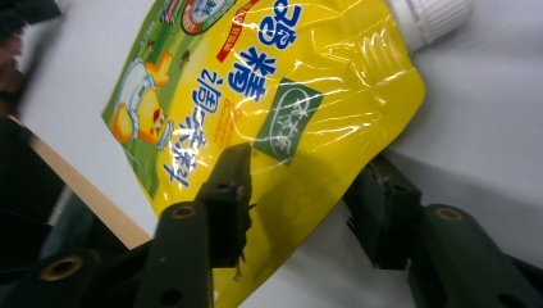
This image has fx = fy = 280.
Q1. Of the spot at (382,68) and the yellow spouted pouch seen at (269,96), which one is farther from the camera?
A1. the yellow spouted pouch seen at (269,96)

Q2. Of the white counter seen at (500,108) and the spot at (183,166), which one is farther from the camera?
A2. the spot at (183,166)

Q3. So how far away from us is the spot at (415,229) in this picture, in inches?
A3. 2.8 inches

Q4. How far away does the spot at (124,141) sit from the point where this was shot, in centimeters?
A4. 19.0 centimeters

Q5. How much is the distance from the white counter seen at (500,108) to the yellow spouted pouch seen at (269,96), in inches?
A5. 3.3 inches

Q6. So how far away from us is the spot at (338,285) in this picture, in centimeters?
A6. 11.5 centimeters

